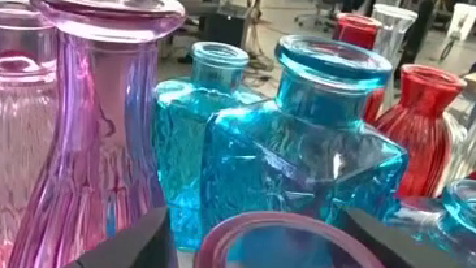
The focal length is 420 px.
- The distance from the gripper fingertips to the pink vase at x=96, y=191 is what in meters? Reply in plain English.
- The gap from the gripper tips to the pink vase at x=96, y=191 is around 0.04 meters.
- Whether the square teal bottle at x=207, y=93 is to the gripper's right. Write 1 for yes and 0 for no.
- 0
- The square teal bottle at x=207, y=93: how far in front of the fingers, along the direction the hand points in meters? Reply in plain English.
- For the fingertips to be even with the square teal bottle at x=207, y=93, the arm must advance 0.11 meters.
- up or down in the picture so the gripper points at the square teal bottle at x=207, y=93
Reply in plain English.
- As shown by the wrist cam, the gripper reaches the square teal bottle at x=207, y=93 in aim by moving up.
